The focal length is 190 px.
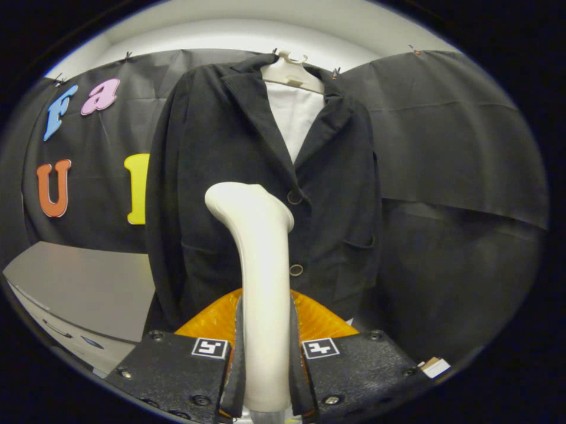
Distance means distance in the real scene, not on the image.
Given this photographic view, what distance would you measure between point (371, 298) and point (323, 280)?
48.5 centimetres

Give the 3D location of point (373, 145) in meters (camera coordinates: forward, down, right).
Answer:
(0.361, -0.168, 0.202)

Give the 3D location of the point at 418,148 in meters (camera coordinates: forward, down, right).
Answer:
(0.457, -0.236, 0.439)

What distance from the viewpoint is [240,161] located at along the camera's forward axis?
0.237 metres

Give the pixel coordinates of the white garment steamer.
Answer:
[259, 282]

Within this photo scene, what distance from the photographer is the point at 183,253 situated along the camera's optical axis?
0.232m

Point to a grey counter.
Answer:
(82,288)

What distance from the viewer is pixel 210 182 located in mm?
228

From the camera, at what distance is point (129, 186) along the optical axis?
21.65 inches

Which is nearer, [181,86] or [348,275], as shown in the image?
[181,86]

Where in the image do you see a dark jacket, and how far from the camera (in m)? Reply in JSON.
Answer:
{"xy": [218, 176], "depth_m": 0.230}

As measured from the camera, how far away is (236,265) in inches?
9.83

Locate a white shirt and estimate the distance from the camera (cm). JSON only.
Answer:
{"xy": [298, 121], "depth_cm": 28.1}

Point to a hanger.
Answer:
(292, 73)

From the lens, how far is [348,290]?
33.1cm

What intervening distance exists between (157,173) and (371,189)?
0.372 m

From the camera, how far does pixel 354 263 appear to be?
1.082 ft

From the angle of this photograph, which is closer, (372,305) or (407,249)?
(407,249)

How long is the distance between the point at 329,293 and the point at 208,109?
1.311 ft

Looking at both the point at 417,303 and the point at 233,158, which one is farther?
the point at 417,303

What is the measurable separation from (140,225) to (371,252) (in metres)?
0.788

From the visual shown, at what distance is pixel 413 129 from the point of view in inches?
18.00
